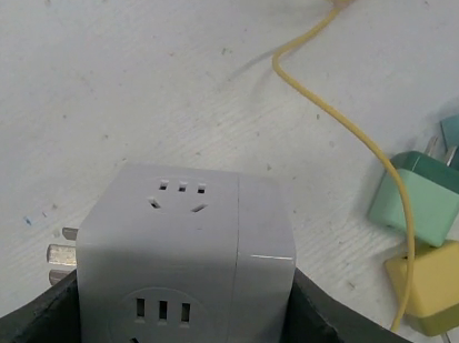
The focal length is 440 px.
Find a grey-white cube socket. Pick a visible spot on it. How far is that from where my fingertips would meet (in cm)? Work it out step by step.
Where the fingertips would meet: at (187, 269), depth ≈ 14.8 cm
Grey-white cube socket: at (186, 252), depth ≈ 11.2 cm
Forward = object depth − fingertip depth = 11.2 − 14.8 = -3.6 cm
Right of the fingertips ≈ 0.2 cm
Down from the fingertips ≈ -1.0 cm
Total distance = √(forward² + right² + down²) = √((-3.6)² + 0.2² + (-1.0)²) = 3.7 cm
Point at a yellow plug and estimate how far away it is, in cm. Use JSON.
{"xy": [447, 299], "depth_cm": 23.9}
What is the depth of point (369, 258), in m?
0.27
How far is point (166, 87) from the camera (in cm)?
26.4
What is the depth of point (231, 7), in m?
0.27
